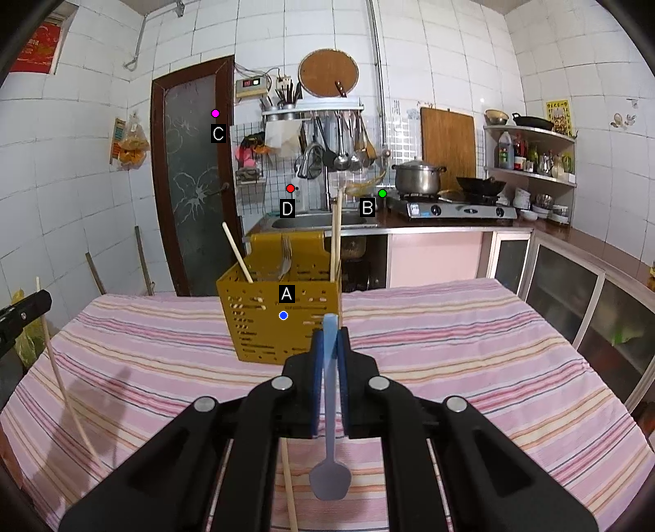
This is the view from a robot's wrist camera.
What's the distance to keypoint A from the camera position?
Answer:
0.297 metres
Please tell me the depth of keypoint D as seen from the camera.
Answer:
1.483 metres
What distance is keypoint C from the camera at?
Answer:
1.270 metres
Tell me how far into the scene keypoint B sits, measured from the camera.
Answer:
1.480 metres
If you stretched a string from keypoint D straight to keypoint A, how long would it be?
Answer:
1.318 metres
